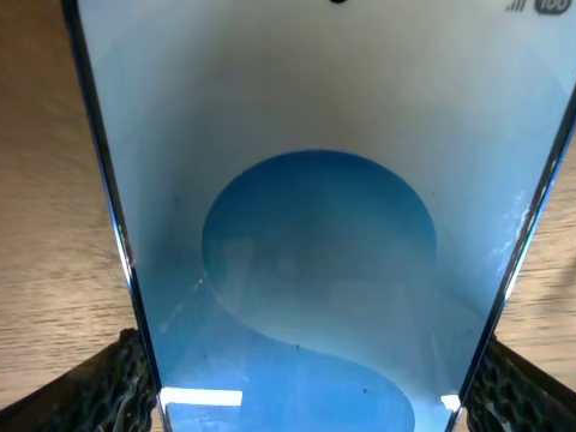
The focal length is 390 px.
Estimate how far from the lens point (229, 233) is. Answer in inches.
3.0 inches
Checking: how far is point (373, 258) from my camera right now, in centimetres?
7.6 centimetres
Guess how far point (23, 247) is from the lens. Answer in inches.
5.3 inches
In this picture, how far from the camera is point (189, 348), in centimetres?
9.0 centimetres
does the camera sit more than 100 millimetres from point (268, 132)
no
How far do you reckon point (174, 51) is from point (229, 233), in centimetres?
3.3 centimetres
